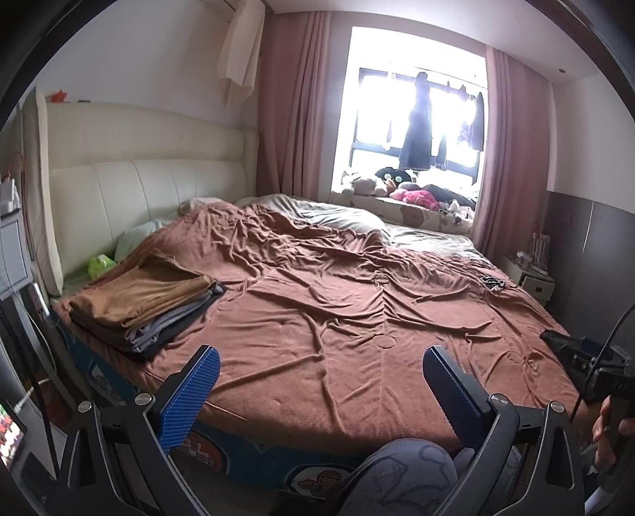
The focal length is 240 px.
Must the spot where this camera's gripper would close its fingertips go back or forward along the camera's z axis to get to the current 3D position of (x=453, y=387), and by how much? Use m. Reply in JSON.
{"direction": "back", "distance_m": 0.049}

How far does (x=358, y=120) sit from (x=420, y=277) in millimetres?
1989

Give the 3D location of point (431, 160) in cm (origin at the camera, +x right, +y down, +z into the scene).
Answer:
(107.5, -108.7, 196.9)

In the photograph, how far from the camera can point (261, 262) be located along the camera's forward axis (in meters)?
0.843

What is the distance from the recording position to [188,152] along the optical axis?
1.052 meters

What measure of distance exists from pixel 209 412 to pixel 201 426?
49 mm

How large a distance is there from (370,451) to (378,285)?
0.566 meters

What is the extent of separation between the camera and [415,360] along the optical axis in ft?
1.490

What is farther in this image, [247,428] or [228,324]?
[228,324]

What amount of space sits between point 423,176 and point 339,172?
0.856 metres

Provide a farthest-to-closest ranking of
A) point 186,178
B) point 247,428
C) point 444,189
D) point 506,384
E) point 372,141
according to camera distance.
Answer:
point 372,141 → point 444,189 → point 186,178 → point 506,384 → point 247,428

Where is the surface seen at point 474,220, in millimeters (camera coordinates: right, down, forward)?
(1253, -436, 1641)

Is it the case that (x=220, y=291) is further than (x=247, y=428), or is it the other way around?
(x=220, y=291)

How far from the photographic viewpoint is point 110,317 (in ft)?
1.003

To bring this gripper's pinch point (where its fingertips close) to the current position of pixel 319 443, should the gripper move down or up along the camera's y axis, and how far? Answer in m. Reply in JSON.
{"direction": "down", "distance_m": 0.209}

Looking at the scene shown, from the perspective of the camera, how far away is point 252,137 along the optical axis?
1.605m

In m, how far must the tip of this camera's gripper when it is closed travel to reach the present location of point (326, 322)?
0.423

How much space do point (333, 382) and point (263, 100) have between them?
6.400ft

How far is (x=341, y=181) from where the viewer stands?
1.936 meters

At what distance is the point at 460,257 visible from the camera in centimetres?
116.3

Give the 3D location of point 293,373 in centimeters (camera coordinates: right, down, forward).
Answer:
(-4.2, 16.7, 39.3)

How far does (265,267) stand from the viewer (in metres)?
0.827

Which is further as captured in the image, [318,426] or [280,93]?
[280,93]

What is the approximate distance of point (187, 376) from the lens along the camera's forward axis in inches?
3.27

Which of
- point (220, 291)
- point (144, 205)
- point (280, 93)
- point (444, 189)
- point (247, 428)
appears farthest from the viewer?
point (444, 189)

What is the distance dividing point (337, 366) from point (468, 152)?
2690 millimetres

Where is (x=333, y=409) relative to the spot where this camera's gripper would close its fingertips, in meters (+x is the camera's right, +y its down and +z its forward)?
(0.023, 0.167, 0.198)
